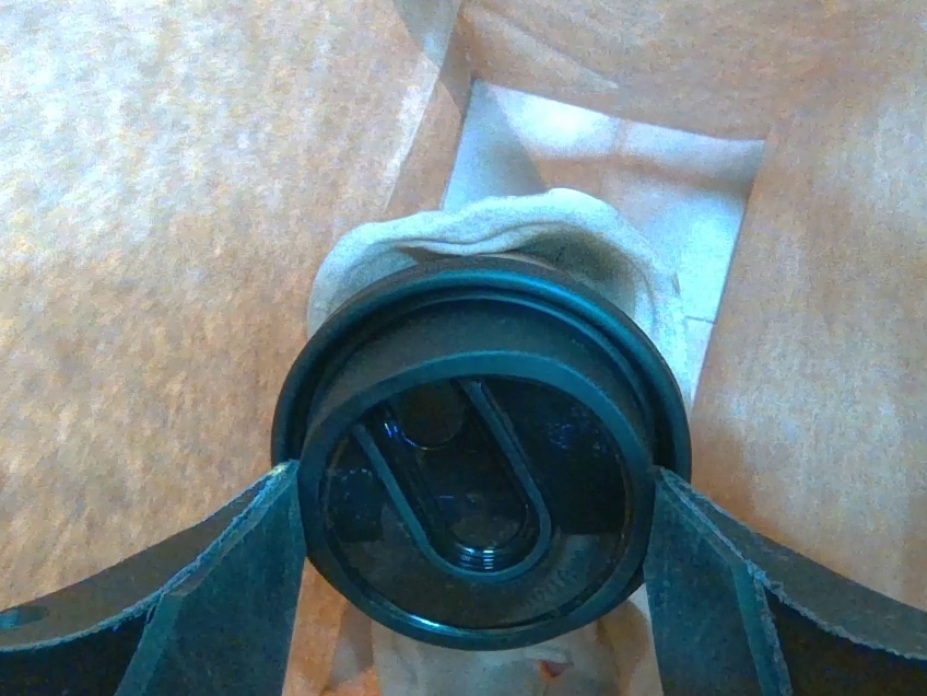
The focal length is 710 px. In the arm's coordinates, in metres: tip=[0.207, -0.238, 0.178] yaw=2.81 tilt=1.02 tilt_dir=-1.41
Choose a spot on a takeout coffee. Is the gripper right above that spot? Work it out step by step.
Takeout coffee: pixel (482, 455)
Where the gripper would land: (478, 486)
Offset right in the picture ≈ 0.005 m
Offset up in the picture ≈ 0.008 m
Picture right, in the arm's axes = (cos(yaw), sin(yaw)) = (cos(2.81), sin(2.81)) = (-0.946, 0.326)
Picture up, in the arm's axes = (-sin(yaw), cos(yaw)) = (-0.326, -0.946)
Move = offset right · picture right + offset up · picture up = 0.005 · (-0.946, 0.326) + 0.008 · (-0.326, -0.946) = (-0.007, -0.006) m
Goal = tip + move = (0.207, -0.238) + (-0.007, -0.006) = (0.200, -0.244) m
Length of the move = √((-0.007)² + (-0.006)²) = 0.009 m
Lined up (within 0.02 m)? 0.009 < 0.02, so yes
